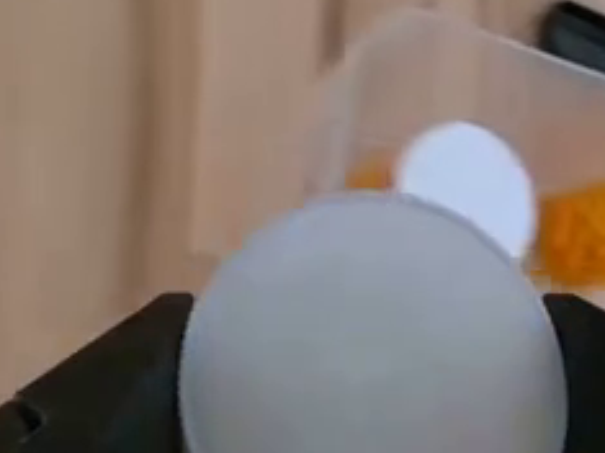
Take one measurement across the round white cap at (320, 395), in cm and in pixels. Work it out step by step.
Physical span ≈ 4.3 cm
Endpoints: (181, 395), (565, 395)
Apparent span = 565 − 181 = 384 px
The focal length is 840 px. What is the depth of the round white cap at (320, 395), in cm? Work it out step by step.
Distance = focal length × physical span / apparent span = 840 × 4.3 / 384 = 9.4 cm
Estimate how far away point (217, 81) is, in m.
0.284
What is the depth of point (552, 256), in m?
0.321
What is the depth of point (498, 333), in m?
0.094
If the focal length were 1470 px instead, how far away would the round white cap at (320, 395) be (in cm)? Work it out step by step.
Distance = focal length × physical span / apparent span = 1470 × 4.3 / 384 = 16.5 cm
